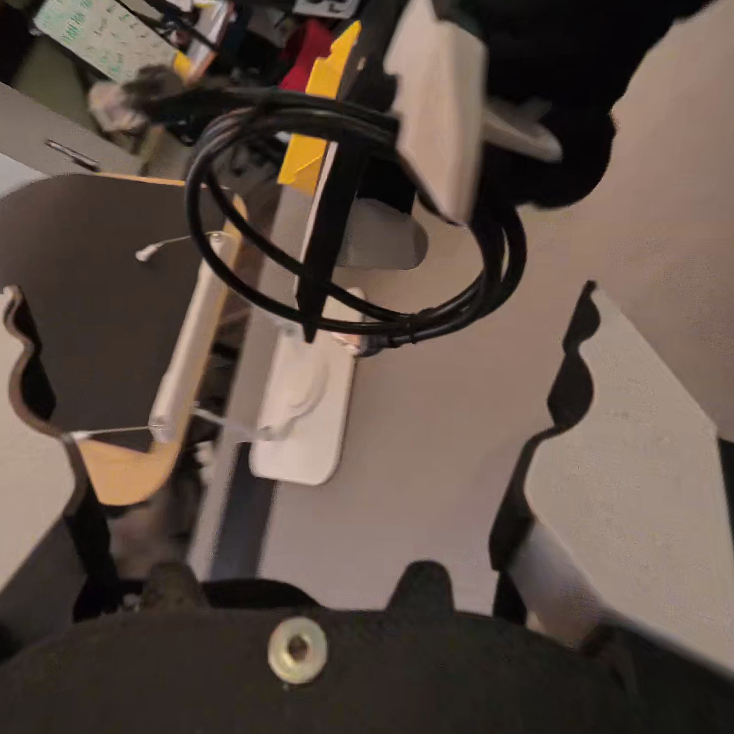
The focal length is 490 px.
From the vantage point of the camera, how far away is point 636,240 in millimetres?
348

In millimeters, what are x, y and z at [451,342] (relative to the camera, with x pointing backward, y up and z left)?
(-440, 26, -69)

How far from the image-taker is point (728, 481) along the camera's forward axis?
0.081 metres

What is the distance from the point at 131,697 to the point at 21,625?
0.023 m

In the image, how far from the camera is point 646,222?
0.347 metres

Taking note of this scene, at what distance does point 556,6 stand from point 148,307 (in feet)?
1.352

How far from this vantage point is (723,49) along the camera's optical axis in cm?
34.3

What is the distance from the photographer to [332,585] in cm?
46.1

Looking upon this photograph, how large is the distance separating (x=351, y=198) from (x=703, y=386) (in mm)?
222

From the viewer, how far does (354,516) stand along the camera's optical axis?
0.465 meters

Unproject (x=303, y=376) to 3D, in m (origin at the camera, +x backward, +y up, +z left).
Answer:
(-0.579, -0.006, 0.081)

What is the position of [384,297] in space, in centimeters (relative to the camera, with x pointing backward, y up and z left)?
(-53.1, 8.1, -1.4)

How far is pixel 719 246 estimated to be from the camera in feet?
1.022

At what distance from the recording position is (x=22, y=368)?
8.4 centimetres

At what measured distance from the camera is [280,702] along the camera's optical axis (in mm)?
49

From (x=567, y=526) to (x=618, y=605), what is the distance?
0.010 metres

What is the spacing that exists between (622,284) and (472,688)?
1.129ft
